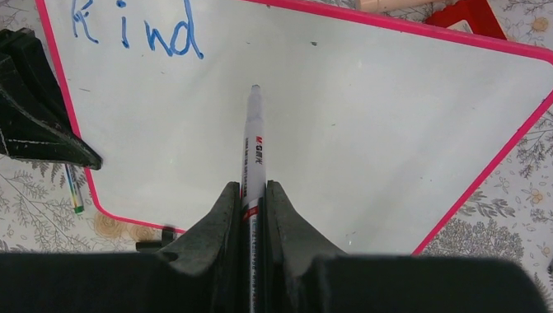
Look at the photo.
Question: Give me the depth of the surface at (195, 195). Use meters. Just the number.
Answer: 0.362

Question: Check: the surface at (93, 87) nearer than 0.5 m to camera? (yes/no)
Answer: yes

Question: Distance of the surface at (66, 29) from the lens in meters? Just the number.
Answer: 0.246

